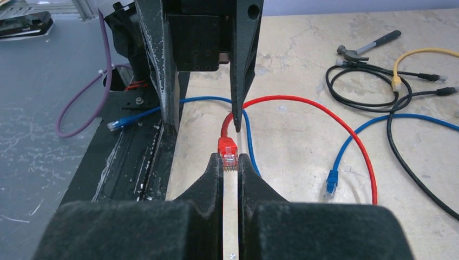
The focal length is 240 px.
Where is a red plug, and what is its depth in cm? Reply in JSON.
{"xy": [227, 149], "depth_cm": 15.5}
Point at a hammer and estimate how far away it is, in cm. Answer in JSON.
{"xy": [351, 54], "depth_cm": 48.3}
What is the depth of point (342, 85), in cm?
44.8
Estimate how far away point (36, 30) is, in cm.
60.9
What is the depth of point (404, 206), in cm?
30.5
